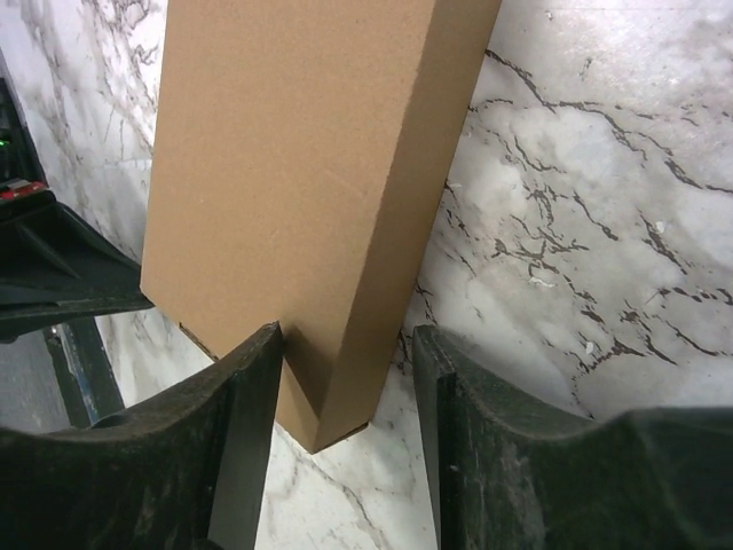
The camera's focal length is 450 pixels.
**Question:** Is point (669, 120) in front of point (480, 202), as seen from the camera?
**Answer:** Yes

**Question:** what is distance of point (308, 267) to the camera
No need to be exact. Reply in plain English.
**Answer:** The camera is 0.14 metres from point (308, 267).

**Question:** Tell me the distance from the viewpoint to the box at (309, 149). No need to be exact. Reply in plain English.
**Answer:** The depth is 0.13 metres.

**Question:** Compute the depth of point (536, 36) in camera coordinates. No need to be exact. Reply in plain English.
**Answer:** Its depth is about 0.12 metres.

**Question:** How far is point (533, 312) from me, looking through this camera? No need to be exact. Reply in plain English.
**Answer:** It's about 0.13 metres away.

